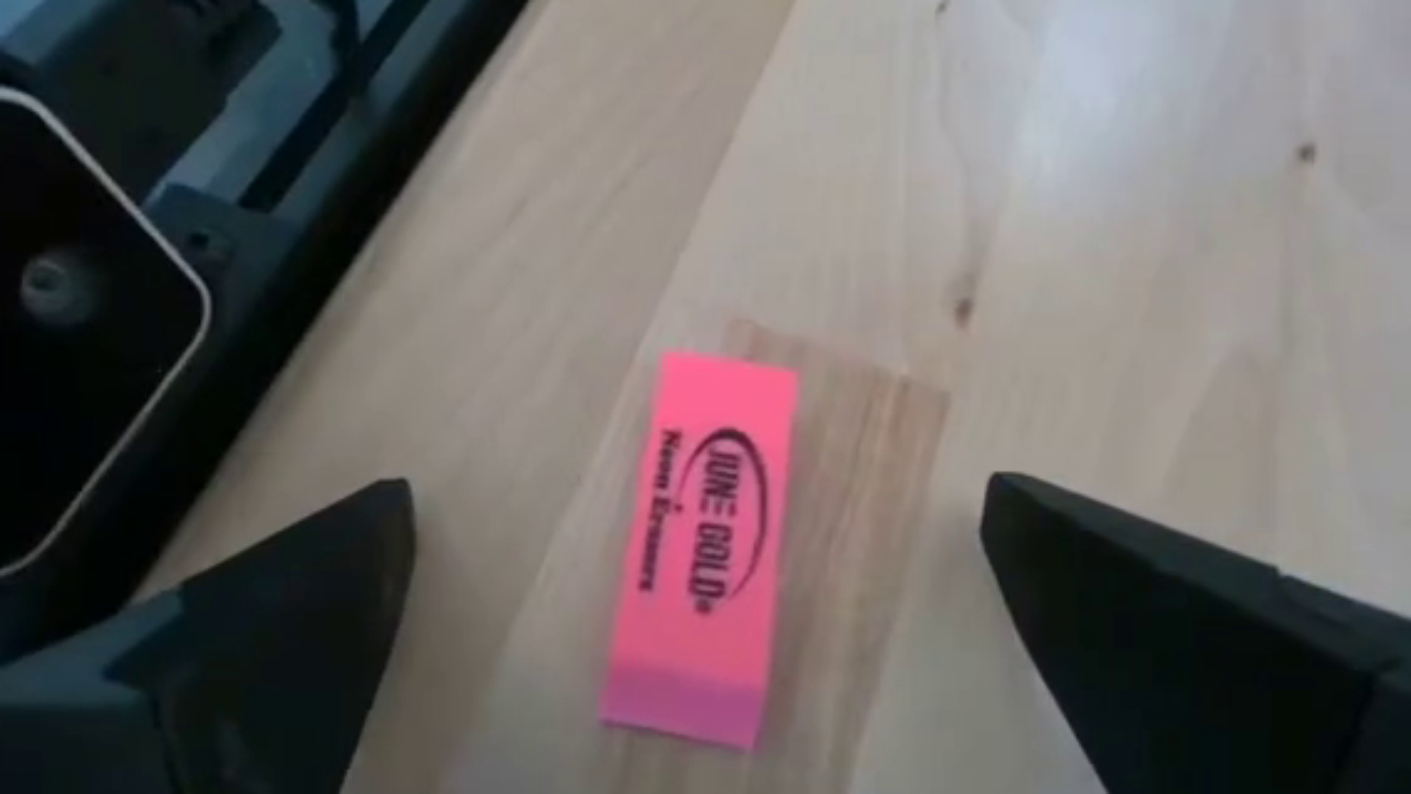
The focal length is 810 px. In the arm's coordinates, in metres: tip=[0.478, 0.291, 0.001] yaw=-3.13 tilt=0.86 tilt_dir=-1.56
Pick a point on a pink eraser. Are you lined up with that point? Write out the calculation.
Pink eraser: pixel (705, 544)
Spot straight below the gripper: (710, 518)
Gap right in the picture ≈ -0.001 m
Gap up in the picture ≈ -0.004 m
Picture right, in the arm's axes = (cos(yaw), sin(yaw)) = (cos(-3.13), sin(-3.13)) = (-1.000, -0.012)
Picture up, in the arm's axes = (-sin(yaw), cos(yaw)) = (0.012, -1.000)
Move = gap right × picture right + gap up × picture up = -0.001 × (-1.000, -0.012) + (-0.004) × (0.012, -1.000) = (0.001, 0.004) m
Goal = tip + move = (0.478, 0.291) + (0.001, 0.004) = (0.479, 0.295) m
Length of the move = √(0.001² + 0.004²) = 0.004 m
Lined up (within 0.02 m)? 0.004 < 0.02, so yes
